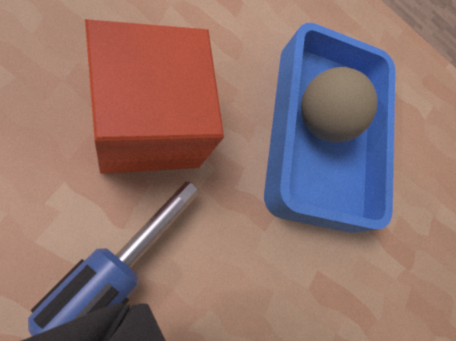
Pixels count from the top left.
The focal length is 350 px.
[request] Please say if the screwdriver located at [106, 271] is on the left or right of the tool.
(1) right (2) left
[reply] (2)
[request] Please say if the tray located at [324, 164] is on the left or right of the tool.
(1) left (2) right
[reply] (2)
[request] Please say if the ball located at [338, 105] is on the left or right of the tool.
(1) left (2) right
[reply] (2)
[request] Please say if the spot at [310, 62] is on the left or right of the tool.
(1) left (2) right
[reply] (2)
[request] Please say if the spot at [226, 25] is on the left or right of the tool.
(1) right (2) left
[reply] (1)
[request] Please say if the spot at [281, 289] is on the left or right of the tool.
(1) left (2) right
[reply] (2)
